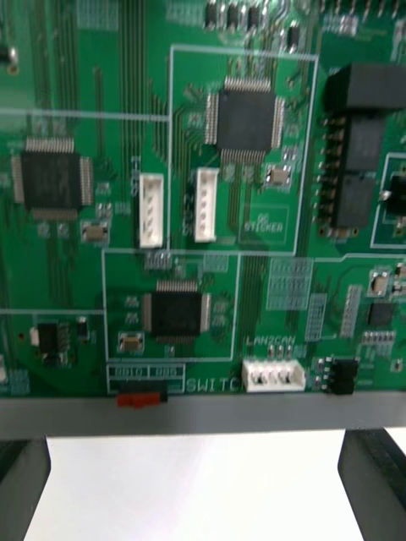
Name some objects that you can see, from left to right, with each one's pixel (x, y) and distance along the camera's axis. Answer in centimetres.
1. gray metal bar: [19, 418]; 7.2 cm
2. green circuit board: [197, 196]; 5.8 cm

